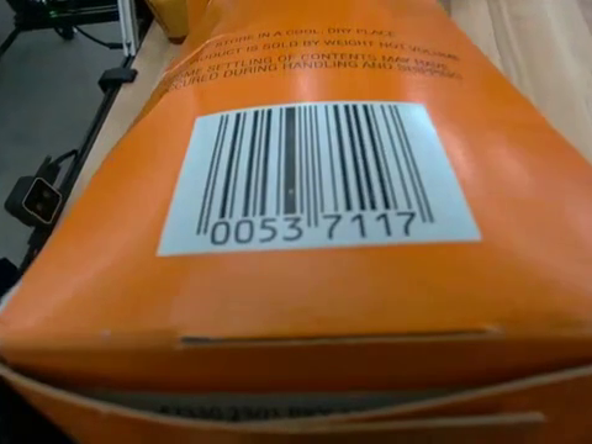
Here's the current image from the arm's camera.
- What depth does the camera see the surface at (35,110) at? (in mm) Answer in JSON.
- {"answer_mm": 1881}
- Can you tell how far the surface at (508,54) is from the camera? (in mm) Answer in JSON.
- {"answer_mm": 539}
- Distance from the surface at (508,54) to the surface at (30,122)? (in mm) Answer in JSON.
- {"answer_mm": 2029}
